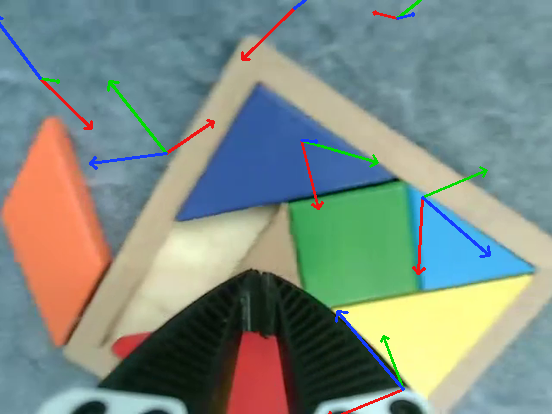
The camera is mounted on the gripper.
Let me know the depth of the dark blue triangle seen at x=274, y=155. About 113 mm
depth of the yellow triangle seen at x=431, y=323 About 124 mm
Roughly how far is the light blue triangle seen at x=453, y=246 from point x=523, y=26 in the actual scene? About 65 mm
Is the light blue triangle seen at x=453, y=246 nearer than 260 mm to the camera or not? Yes
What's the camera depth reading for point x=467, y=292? About 121 mm
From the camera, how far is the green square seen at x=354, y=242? About 118 mm
